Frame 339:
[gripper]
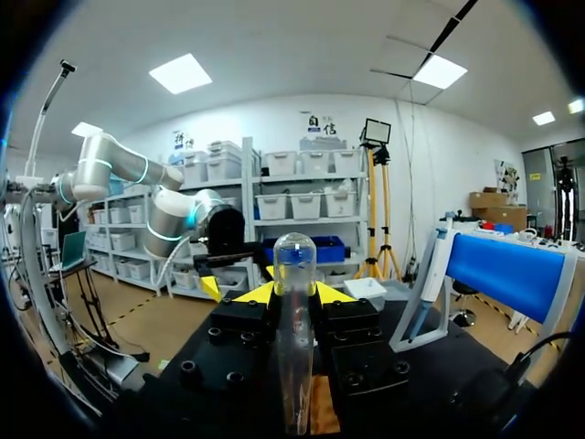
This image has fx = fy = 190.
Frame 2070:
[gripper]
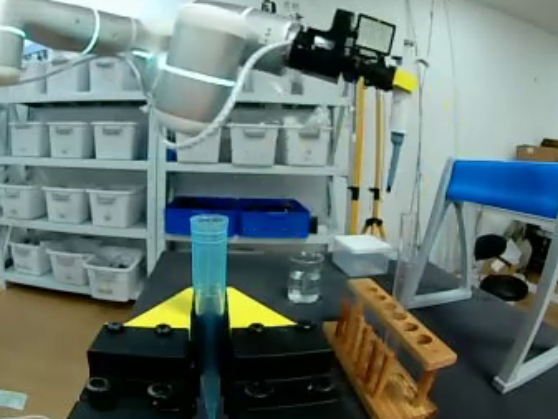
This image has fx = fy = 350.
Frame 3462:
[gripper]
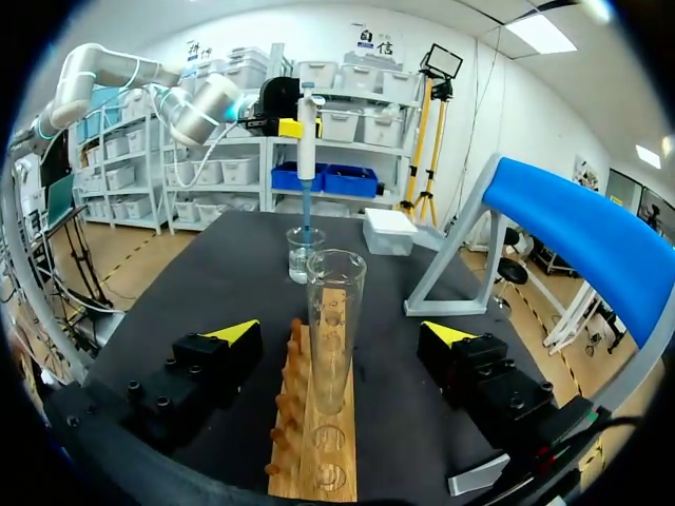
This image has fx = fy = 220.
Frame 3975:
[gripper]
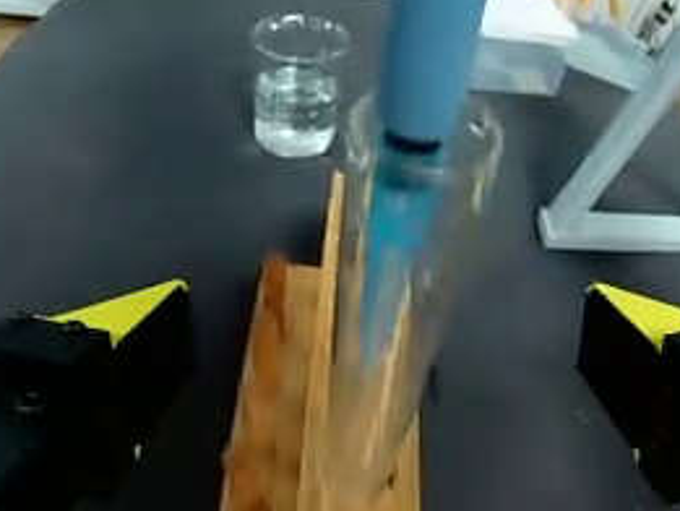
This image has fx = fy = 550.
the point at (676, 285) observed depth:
0.3 meters
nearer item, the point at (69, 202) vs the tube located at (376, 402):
The tube located at (376, 402)
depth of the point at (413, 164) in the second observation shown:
2.7 meters
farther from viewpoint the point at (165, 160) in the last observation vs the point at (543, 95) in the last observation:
The point at (543, 95) in the last observation
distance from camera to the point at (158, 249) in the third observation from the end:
2.0 meters
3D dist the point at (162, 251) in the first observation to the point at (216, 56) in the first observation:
2.1 meters
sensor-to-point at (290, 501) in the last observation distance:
0.2 meters
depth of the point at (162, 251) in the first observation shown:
0.4 meters
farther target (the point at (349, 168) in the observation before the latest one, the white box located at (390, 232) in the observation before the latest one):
The point at (349, 168) in the observation before the latest one
